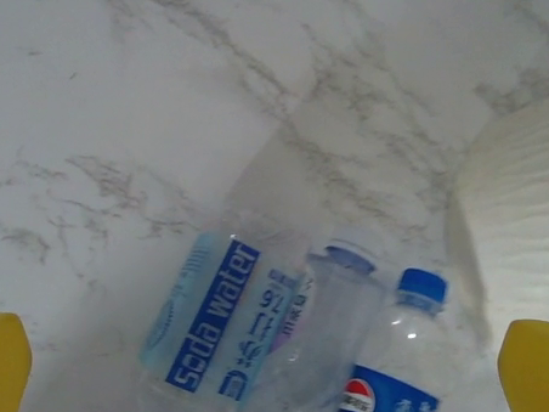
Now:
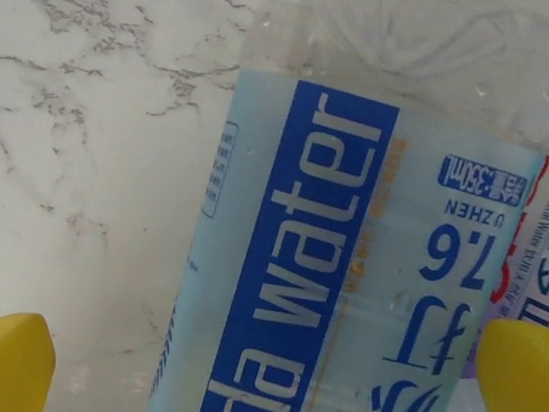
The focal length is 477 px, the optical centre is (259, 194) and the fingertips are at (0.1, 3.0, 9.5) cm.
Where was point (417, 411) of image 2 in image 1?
[254, 353]
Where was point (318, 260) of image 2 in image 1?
[230, 295]
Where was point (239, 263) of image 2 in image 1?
[205, 293]
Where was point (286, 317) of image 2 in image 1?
[217, 313]
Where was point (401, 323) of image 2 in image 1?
[252, 320]
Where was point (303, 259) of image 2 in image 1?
[226, 294]
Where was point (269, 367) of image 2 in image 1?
[208, 330]
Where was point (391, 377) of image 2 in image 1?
[247, 339]
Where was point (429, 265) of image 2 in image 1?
[263, 302]
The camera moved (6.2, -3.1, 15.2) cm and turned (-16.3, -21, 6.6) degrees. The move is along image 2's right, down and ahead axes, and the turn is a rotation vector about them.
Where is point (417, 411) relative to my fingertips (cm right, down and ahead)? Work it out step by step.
Match in image 1: (254, 353)
Lens distortion: small
Without the rotation = (254, 353) rotated by (16.3, 21, -6.6) degrees = (444, 206)
Parallax in y = 206 − 411 = -205 px
Pixels from centre = 206 − 194 = 12 px
Depth = (focal length × move down − pixels from centre × move ahead) ÷ parallax = (477 × (-3.1) − 12 × 15.2) ÷ (-205) = (-1478.7 − 182.4) ÷ (-205) = -1661.1 ÷ (-205) = 8.1 cm
Right of the camera = (x − centre x) × depth ÷ focal length = (417 − 259) × 8.1 ÷ 477 = 2.7 cm
Down from the camera = (y − centre y) × depth ÷ focal length = (411 − 194) × 8.1 ÷ 477 = 3.7 cm
From the fingertips = (right, down, depth) − fingertips = (2.7, 3.7, 8.1) − (0.1, 3.0, 9.5) = (2.6, 0.7, -1.4) cm
Between the fingers? maybe
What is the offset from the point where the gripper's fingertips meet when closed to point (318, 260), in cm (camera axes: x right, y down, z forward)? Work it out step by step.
Match in image 1: (230, 295)
Lens distortion: small
Without the rotation = (230, 295) rotated by (16.3, 21, -6.6) degrees = (414, 150)
Parallax in y = 150 − 260 = -110 px
Pixels from centre = 150 − 194 = -44 px
Depth = (focal length × move down − pixels from centre × move ahead) ÷ parallax = (477 × (-3.1) − (-44) × 15.2) ÷ (-110) = (-1478.7 − (-668.8)) ÷ (-110) = -809.9 ÷ (-110) = 7.4 cm
Right of the camera = (x − centre x) × depth ÷ focal length = (318 − 259) × 7.4 ÷ 477 = 0.9 cm
Down from the camera = (y − centre y) × depth ÷ focal length = (260 − 194) × 7.4 ÷ 477 = 1.0 cm
From the fingertips = (right, down, depth) − fingertips = (0.9, 1.0, 7.4) − (0.1, 3.0, 9.5) = (0.8, -2.0, -2.1) cm
Between the fingers? no
